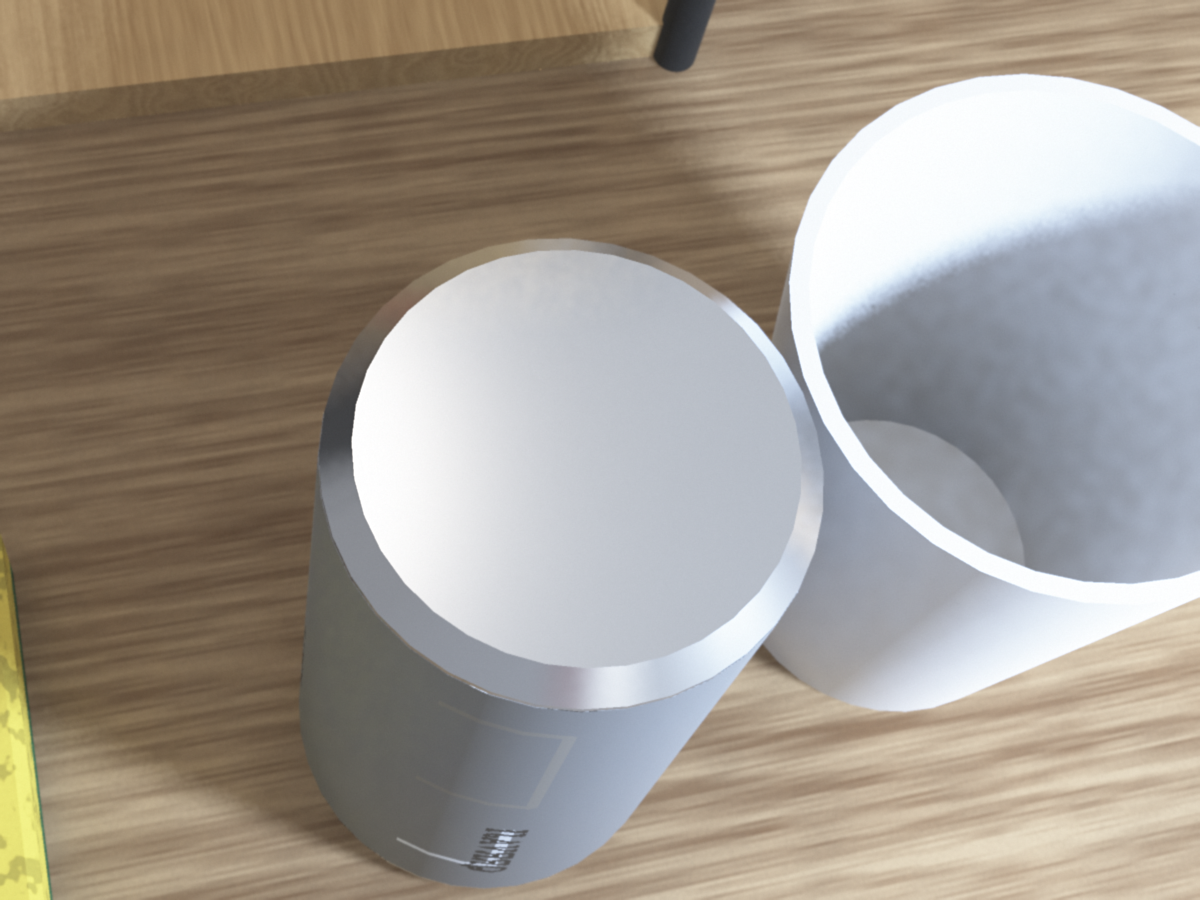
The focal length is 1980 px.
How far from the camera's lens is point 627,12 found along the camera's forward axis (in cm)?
41.5

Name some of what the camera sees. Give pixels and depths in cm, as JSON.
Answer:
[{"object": "can", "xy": [541, 551], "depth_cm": 24.6}]

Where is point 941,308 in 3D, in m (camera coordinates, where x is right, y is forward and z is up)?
(0.063, 0.363, 0.026)

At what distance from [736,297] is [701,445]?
155 mm

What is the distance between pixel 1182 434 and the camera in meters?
0.339

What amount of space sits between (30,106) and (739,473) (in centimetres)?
19.9

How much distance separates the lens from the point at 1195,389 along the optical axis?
0.336 meters

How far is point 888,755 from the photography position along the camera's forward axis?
14.65 inches

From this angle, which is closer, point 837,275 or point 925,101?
point 925,101

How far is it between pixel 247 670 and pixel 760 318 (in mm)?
126

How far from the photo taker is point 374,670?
0.262 m

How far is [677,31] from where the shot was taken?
412 mm

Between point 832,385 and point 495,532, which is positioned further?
point 832,385

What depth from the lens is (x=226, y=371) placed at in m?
0.382

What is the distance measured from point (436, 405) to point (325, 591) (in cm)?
3.3

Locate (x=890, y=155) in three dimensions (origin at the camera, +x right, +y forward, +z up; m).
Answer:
(0.046, 0.312, 0.046)

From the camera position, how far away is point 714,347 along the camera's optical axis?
261 mm

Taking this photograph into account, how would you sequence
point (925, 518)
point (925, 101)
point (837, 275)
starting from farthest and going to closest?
point (837, 275) > point (925, 101) > point (925, 518)
